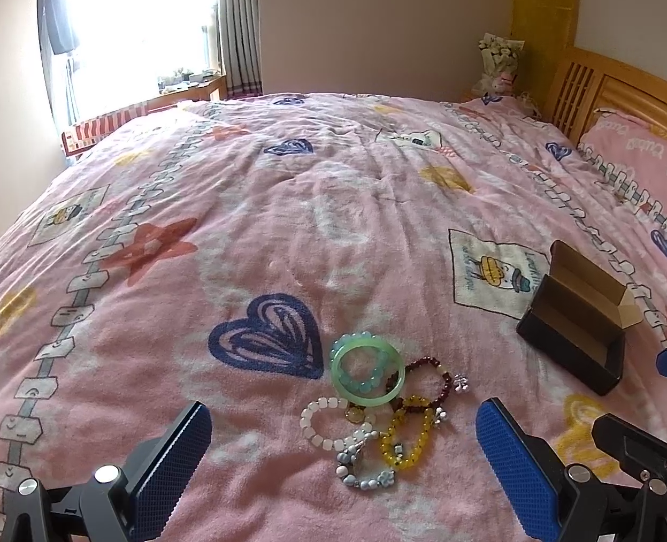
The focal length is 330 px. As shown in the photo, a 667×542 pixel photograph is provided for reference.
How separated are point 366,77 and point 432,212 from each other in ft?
5.12

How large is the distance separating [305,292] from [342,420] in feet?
0.54

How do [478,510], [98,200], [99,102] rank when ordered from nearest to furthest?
1. [478,510]
2. [98,200]
3. [99,102]

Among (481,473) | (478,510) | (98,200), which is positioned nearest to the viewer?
(478,510)

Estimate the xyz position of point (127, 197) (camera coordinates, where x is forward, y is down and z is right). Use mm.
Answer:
(596, -173, -439)

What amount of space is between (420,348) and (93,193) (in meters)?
0.79

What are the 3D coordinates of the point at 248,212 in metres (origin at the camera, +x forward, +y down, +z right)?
(0.536, -0.100, -0.141)

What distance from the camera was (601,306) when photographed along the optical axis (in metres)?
0.37

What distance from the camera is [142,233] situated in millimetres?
487

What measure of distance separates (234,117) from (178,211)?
0.63m

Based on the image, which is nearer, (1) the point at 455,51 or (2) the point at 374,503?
(2) the point at 374,503

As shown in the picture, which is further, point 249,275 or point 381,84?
point 381,84

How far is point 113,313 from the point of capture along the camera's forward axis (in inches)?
13.99

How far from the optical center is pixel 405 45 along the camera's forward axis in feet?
5.13

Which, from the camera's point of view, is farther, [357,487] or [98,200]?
[98,200]

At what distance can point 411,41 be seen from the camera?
154.5 centimetres

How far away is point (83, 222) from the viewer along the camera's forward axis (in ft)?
1.75

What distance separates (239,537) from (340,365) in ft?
0.65

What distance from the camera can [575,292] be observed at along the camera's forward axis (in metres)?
0.36

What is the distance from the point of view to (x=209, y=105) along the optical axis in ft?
3.74

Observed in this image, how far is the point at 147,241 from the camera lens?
0.47 m

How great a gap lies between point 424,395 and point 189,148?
82.3 centimetres

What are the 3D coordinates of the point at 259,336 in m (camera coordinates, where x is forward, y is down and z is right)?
(0.346, 0.070, -0.080)
